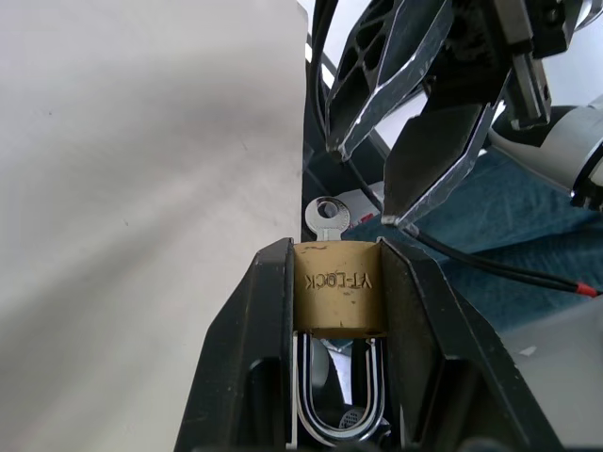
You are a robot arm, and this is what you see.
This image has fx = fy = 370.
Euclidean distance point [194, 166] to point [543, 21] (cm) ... 21.7
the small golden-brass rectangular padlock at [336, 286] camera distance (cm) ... 9.2
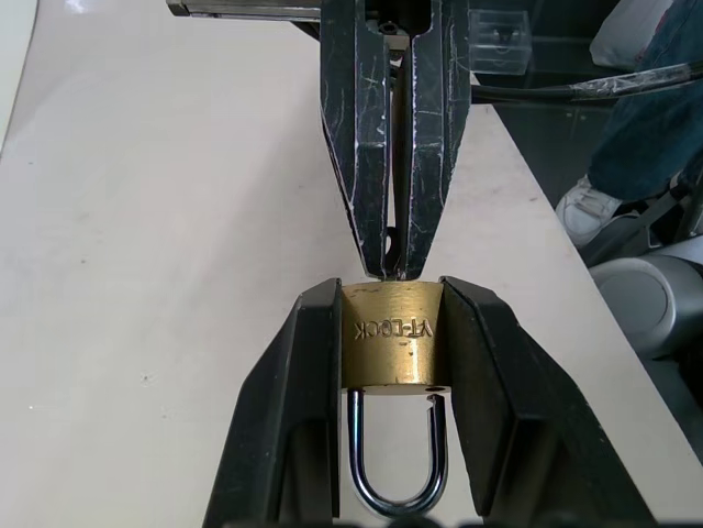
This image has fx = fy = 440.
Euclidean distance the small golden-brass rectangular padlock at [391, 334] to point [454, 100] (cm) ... 5.1
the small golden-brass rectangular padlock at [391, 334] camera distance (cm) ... 8.6
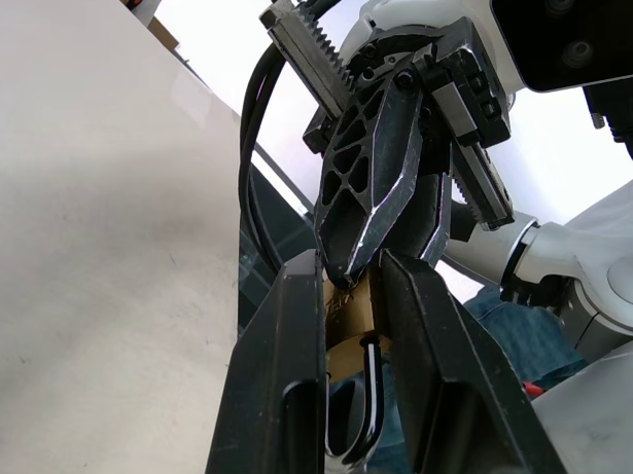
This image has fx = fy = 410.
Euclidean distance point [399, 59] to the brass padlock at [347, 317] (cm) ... 9.3
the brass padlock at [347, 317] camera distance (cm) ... 8.6
